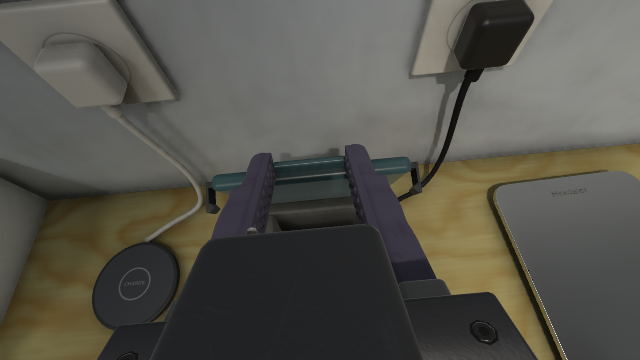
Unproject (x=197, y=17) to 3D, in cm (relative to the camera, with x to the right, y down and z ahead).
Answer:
(-8.1, -10.7, 19.4)

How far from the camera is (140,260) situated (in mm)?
335

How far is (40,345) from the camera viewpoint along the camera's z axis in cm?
30.7

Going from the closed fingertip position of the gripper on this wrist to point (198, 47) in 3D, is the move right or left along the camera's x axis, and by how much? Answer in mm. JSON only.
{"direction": "left", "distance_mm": 82}

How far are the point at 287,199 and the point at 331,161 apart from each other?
9.8 centimetres

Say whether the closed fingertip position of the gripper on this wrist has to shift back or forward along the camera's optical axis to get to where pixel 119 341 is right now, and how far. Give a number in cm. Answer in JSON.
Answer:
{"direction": "back", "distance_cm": 10.9}

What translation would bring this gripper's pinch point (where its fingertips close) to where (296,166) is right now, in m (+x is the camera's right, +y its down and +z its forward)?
(-0.007, 0.003, -0.008)

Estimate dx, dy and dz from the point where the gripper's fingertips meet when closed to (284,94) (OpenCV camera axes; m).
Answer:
(-0.026, -0.066, 0.092)

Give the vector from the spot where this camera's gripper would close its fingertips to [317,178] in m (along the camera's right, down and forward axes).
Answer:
(0.005, 0.009, 0.005)

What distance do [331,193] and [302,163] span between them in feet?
0.266

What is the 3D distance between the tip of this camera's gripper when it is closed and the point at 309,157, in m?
0.186

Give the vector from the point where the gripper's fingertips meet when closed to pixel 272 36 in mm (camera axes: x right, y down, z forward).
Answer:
(-28, -93, 42)

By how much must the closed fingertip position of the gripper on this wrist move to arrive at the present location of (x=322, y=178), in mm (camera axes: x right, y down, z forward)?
(7, 9, 5)

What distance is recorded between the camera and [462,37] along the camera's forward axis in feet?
0.662

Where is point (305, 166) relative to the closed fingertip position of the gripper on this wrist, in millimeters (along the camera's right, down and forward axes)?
(-2, 3, -7)

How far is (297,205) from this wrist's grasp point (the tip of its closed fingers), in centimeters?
10.9

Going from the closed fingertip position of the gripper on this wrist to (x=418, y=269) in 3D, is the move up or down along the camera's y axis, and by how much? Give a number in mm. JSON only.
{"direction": "down", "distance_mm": 35}

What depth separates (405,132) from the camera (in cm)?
32.5

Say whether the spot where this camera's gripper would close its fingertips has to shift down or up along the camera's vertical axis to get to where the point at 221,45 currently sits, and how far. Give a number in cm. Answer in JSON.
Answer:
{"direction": "up", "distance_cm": 8.7}

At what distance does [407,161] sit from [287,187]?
0.246 feet
